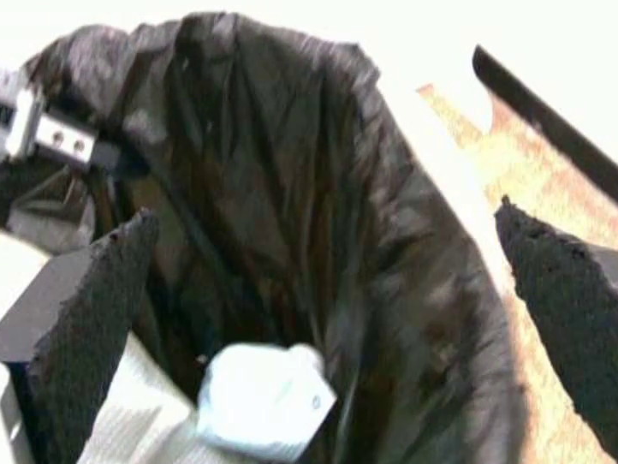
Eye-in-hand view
Estimate, in the real 3D scene, the distance from the point at (x=258, y=223) to the point at (x=251, y=68).
Answer: 6.8 centimeters.
What distance is the point at (x=270, y=234) from the camera at?
Answer: 24.5 centimeters.
What's the depth of the point at (x=258, y=223) in this frame?
Answer: 24.5 centimeters.
Guess how far the point at (x=251, y=68) is from the lens.
Answer: 21.2 centimeters.
Depth estimate for the point at (x=258, y=83), please.
Answer: 21.3 centimeters.
What is the distance between the camera and the point at (x=222, y=252)?
Answer: 25.5 centimeters.
What's the distance from my viewpoint to the point at (x=293, y=438)?
Answer: 23.1 centimeters.
